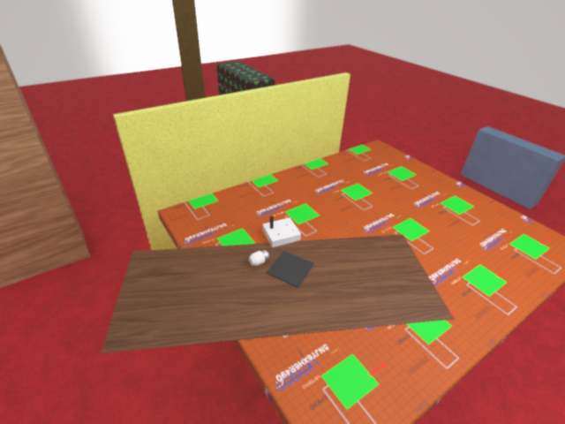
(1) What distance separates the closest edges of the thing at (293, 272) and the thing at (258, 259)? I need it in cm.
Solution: 1.4
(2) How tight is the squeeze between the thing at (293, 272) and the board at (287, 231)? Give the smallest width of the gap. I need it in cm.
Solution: 2.0
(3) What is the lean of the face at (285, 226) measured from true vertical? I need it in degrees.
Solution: 90
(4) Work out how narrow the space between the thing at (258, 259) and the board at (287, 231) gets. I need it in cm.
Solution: 3.0
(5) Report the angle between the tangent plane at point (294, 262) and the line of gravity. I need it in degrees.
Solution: 90
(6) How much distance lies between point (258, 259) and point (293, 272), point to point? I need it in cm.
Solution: 7.3
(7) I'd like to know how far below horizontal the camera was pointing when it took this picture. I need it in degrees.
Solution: 38
